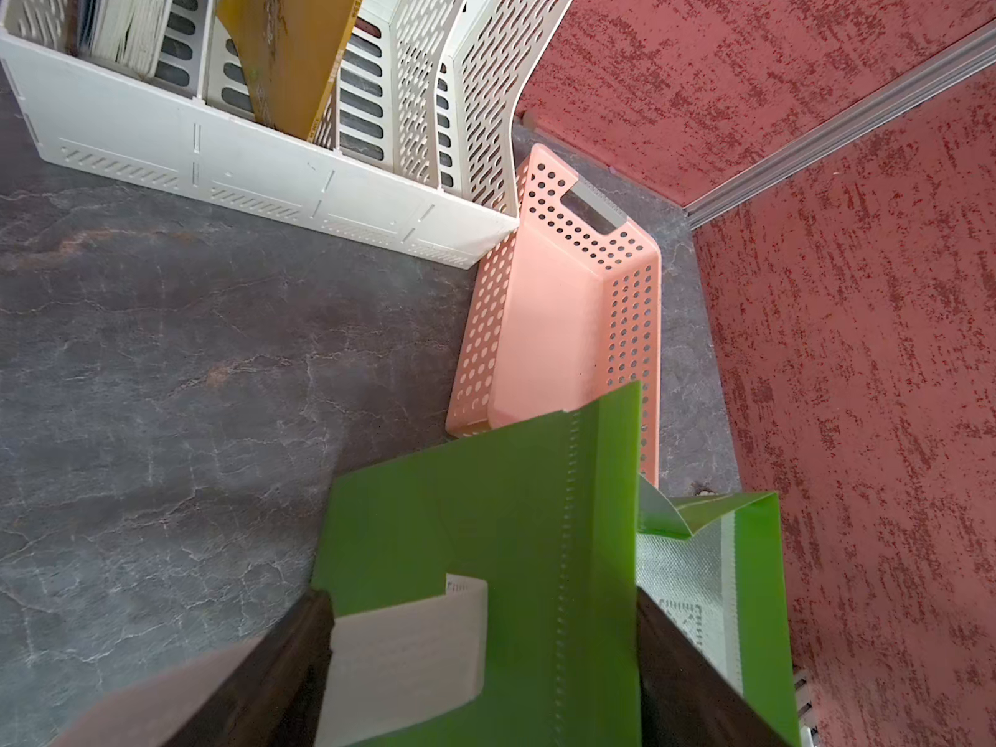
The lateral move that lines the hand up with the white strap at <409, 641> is 1.6 centimeters left.
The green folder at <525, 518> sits 4.1 centimeters from the gripper's fingertips.
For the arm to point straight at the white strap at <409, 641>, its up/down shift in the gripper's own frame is 1.7 centimeters down.
